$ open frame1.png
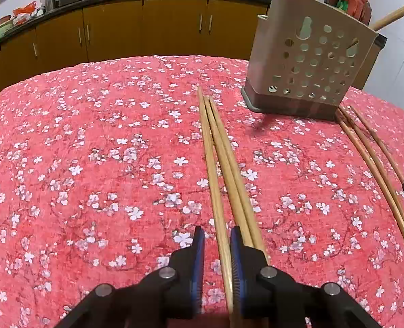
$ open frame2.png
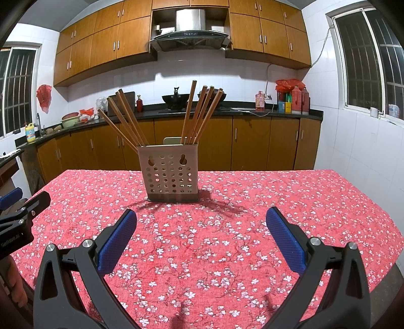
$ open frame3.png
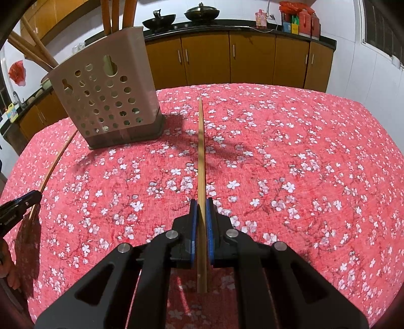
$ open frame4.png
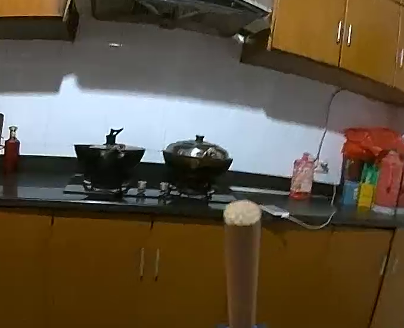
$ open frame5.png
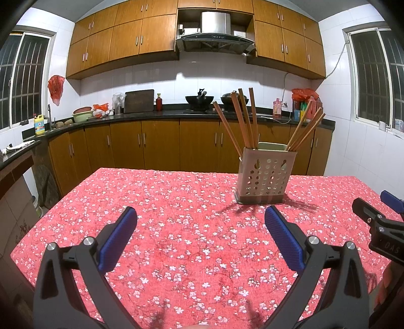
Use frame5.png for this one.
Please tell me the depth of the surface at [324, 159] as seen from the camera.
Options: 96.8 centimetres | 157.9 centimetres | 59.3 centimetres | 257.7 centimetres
157.9 centimetres
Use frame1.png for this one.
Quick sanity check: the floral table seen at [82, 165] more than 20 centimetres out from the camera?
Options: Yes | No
No
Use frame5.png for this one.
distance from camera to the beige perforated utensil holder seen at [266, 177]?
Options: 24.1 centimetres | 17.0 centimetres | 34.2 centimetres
34.2 centimetres
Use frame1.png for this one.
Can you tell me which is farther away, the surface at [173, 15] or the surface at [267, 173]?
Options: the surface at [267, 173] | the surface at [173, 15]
the surface at [173, 15]
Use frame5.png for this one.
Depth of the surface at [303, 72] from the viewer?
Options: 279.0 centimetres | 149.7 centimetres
149.7 centimetres
